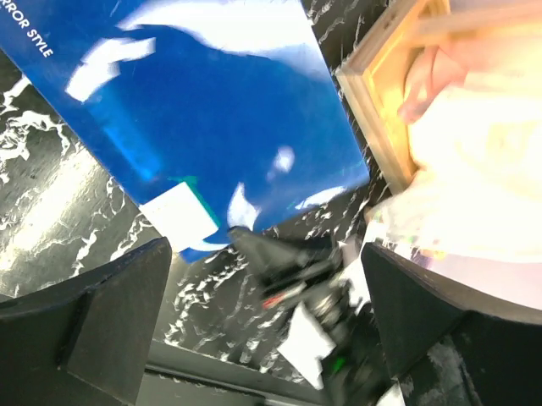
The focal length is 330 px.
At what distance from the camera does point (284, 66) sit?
28.7 cm

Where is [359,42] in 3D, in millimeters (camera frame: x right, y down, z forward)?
(135, -253, 507)

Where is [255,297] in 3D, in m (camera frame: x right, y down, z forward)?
(-0.026, 0.142, 0.513)

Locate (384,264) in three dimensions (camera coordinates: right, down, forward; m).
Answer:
(0.042, 0.022, 0.124)

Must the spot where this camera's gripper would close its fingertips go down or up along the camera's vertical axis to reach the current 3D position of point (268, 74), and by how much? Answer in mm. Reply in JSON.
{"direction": "up", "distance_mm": 136}

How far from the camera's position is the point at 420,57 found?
1.748 ft

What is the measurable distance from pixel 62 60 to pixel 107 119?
55 mm

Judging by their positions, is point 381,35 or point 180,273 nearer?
point 180,273

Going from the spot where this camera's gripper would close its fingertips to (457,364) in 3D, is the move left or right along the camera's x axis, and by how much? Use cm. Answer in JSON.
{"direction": "right", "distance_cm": 4.5}

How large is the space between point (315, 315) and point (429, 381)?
12.05 inches

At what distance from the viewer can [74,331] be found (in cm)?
7.4

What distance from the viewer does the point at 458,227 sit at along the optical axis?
478 mm

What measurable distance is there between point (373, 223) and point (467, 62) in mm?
289

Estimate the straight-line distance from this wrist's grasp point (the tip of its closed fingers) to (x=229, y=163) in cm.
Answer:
20.5

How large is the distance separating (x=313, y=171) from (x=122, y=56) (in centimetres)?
21.0

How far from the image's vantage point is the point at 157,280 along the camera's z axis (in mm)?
130

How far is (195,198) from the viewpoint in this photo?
35.5cm

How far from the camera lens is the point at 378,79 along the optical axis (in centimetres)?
49.4

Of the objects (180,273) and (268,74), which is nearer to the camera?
(268,74)

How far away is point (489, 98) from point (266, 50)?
286mm

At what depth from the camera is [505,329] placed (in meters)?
0.061

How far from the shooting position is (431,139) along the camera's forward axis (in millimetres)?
599

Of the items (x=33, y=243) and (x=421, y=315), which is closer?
(x=421, y=315)

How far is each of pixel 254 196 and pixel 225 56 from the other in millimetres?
148

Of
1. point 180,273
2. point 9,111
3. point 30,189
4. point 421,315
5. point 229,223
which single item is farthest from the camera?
point 180,273

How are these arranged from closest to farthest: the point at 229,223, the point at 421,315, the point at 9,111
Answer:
1. the point at 421,315
2. the point at 9,111
3. the point at 229,223

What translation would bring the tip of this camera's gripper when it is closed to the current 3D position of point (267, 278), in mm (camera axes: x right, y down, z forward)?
(-4, 64, 232)
